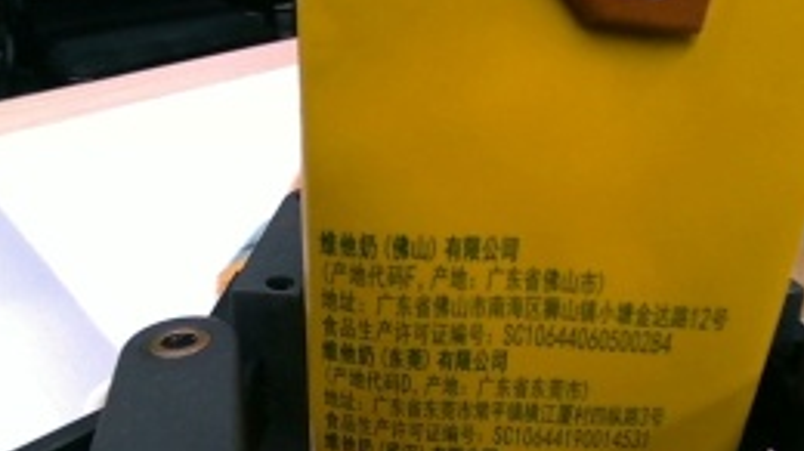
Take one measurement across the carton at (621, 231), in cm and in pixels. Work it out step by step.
Real size ≈ 4.8 cm
Endpoints: (307, 231), (802, 231)
Apparent size = 802 − 307 = 495 px
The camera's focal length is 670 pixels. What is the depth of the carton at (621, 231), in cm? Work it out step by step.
Distance = focal length × real size ÷ apparent size = 670 × 4.8 ÷ 495 = 6.5 cm
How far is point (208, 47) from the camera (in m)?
1.139
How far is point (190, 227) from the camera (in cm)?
32.4
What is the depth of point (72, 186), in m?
0.340
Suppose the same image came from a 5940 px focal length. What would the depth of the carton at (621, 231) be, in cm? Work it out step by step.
Distance = focal length × real size ÷ apparent size = 5940 × 4.8 ÷ 495 = 57.6 cm
